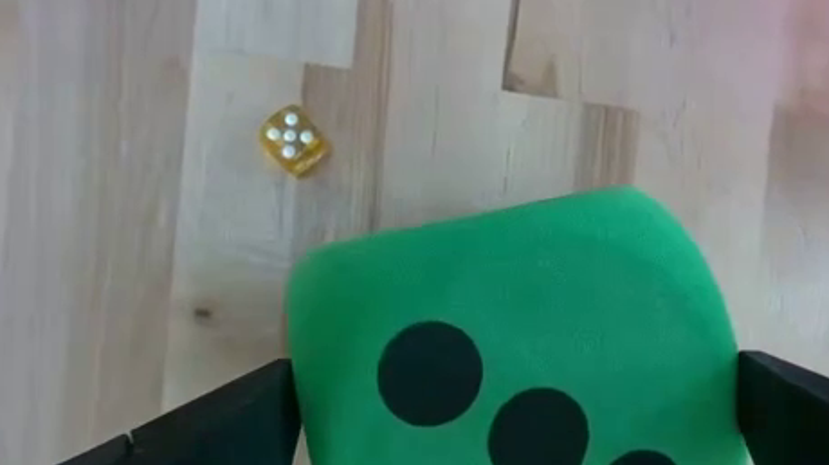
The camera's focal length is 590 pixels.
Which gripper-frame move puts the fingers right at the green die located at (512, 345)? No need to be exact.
left 0 cm, then up 1 cm, then back 0 cm
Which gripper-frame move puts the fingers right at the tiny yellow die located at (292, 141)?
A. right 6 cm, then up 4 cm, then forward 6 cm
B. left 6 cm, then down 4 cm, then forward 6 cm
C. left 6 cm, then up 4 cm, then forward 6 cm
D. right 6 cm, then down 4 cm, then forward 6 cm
C. left 6 cm, then up 4 cm, then forward 6 cm
